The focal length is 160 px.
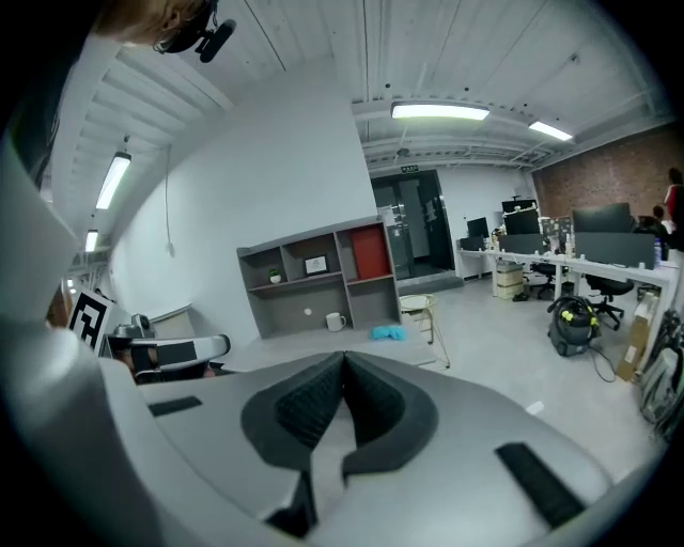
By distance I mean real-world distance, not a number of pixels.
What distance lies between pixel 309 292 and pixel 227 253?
0.708 metres

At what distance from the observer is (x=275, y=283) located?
0.908 m

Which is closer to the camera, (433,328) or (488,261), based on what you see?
(433,328)

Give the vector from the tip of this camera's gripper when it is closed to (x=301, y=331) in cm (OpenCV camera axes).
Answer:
(-28.6, 34.0, 89.1)

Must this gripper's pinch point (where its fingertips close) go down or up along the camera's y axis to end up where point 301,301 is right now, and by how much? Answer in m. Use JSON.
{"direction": "down", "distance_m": 0.143}

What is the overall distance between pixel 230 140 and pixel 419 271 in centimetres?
397.0

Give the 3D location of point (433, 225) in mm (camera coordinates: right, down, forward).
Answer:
(2124, -1128, 3596)

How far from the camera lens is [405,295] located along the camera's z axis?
313.9 centimetres

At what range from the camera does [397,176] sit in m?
3.328

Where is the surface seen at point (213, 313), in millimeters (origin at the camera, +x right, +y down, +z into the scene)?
(-1159, 363, 1139)

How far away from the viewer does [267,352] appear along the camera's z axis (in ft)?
2.569

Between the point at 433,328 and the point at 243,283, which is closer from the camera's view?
the point at 243,283

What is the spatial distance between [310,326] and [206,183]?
1433 mm

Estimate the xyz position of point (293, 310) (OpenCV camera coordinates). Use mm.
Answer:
(-359, 259, 1036)

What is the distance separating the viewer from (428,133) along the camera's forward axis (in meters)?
1.933

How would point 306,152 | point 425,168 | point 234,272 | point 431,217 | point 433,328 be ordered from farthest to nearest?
point 431,217 > point 425,168 > point 433,328 > point 234,272 > point 306,152

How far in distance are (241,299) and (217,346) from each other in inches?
44.84

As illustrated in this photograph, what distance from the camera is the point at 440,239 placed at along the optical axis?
3.488 meters

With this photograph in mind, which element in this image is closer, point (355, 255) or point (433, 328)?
point (355, 255)

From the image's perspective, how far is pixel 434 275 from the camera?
341.8 centimetres

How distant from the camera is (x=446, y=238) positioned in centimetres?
333.9

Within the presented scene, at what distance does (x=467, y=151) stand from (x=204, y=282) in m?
4.723

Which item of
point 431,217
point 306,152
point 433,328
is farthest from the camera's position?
point 431,217

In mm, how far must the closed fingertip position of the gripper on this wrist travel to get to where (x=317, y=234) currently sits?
777

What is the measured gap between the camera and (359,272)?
0.913m

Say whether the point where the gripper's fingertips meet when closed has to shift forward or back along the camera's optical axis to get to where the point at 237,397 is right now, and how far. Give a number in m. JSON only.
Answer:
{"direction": "back", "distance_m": 0.061}

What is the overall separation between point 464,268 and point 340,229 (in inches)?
146.03
